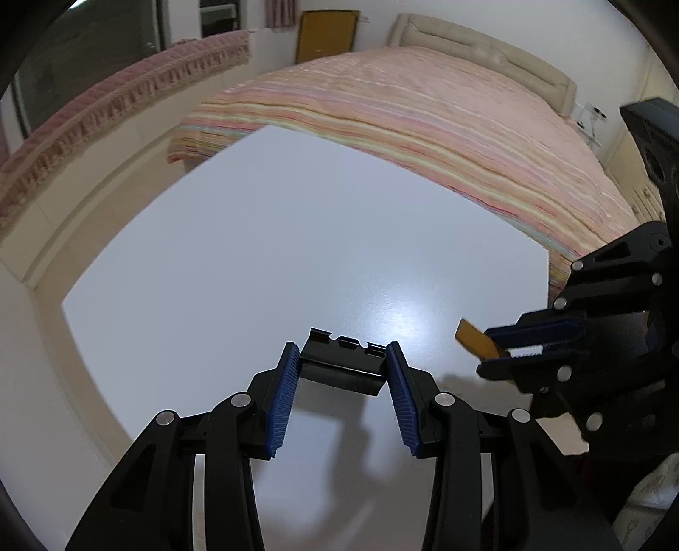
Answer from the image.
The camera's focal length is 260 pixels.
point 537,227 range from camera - 390 mm
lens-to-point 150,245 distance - 188 mm
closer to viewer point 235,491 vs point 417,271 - point 235,491
